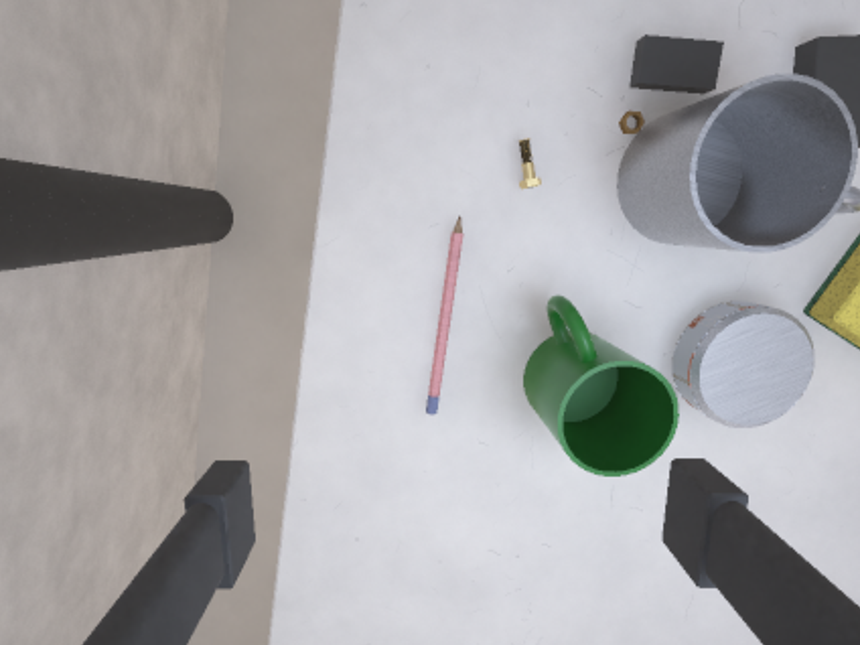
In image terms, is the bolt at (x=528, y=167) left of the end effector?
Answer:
No
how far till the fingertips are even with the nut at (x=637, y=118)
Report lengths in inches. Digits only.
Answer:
11.1
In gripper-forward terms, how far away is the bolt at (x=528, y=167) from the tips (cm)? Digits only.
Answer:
27.3
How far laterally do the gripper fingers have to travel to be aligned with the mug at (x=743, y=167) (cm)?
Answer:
right 20.7
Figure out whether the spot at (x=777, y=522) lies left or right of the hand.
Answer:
right
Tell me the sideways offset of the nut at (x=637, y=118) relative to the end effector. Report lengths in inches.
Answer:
right 5.3
